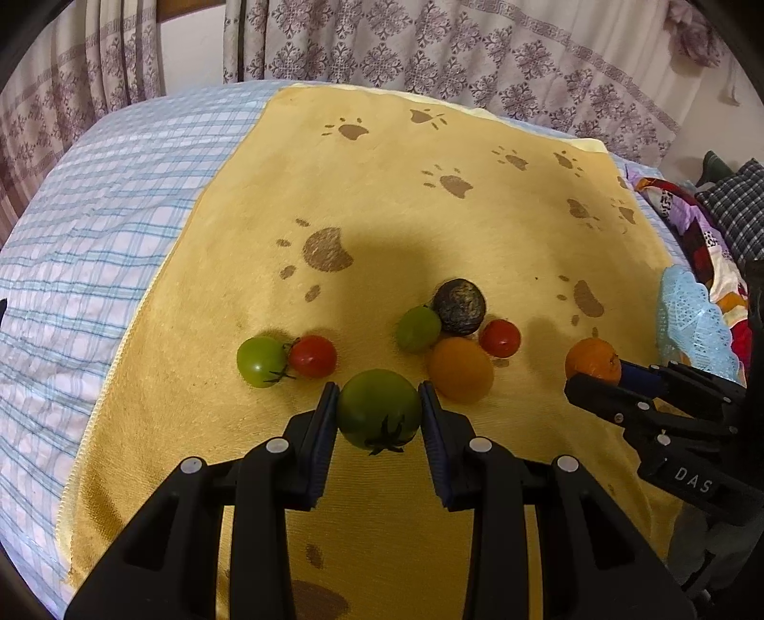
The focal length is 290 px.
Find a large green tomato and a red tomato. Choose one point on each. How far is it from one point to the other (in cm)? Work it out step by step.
Large green tomato: pixel (261, 356), depth ≈ 15.0 cm
Red tomato: pixel (311, 356), depth ≈ 15.8 cm
Difference in the image plane ≈ 2.7 cm
Depth difference = 15.8 − 15.0 = 0.8 cm
Total distance = √(difference in the image plane² + depth difference²) = √(2.7² + 0.8²) = 2.8 cm
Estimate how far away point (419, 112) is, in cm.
37.7
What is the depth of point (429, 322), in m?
0.18
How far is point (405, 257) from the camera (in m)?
0.23
